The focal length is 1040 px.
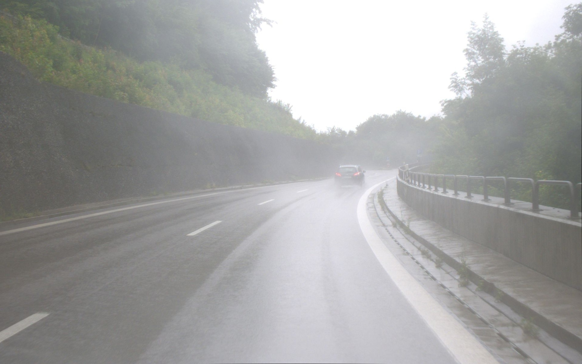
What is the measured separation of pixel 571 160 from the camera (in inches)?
1134

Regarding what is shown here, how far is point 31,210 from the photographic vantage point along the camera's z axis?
2691 centimetres

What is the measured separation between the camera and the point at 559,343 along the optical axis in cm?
879

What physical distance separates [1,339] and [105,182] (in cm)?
2960

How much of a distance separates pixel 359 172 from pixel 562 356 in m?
56.8

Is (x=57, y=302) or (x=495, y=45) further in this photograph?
(x=495, y=45)

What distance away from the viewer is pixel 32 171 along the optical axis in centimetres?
3043

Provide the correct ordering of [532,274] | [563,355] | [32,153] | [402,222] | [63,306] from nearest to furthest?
1. [563,355]
2. [63,306]
3. [532,274]
4. [402,222]
5. [32,153]

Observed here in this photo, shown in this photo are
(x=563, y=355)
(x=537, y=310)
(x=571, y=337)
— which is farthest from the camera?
(x=537, y=310)

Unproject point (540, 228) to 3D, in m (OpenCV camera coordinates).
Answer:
(3.20, 0.64, 13.22)

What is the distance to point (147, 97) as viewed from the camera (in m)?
56.6

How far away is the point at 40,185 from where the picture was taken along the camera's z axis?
30.7 meters

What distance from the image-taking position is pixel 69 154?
35172 millimetres

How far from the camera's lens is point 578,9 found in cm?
2511

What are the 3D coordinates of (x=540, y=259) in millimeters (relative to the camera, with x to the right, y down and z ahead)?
(3126, 1001, 12937)

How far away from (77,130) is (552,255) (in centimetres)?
2701

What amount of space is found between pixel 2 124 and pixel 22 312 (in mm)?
19586

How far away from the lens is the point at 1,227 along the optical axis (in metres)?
24.0

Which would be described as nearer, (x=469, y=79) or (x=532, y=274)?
(x=532, y=274)

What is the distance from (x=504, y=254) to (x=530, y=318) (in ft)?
16.5

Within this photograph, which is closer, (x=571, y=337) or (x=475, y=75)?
(x=571, y=337)

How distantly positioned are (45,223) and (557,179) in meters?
16.8

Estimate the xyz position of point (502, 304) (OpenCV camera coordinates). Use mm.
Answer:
(2328, 1363, 11311)
